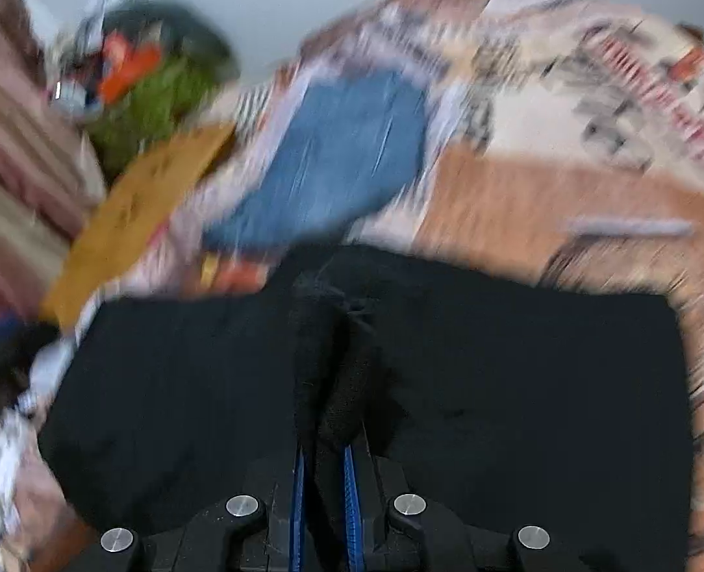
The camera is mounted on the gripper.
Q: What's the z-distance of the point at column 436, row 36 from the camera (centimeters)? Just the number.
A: 51.0
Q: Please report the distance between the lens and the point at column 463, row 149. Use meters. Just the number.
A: 0.312
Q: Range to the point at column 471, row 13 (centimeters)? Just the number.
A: 52.4
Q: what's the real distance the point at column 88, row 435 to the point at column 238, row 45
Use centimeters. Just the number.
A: 168.7
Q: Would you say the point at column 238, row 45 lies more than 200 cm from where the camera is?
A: No.
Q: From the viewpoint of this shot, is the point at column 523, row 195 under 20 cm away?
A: No.
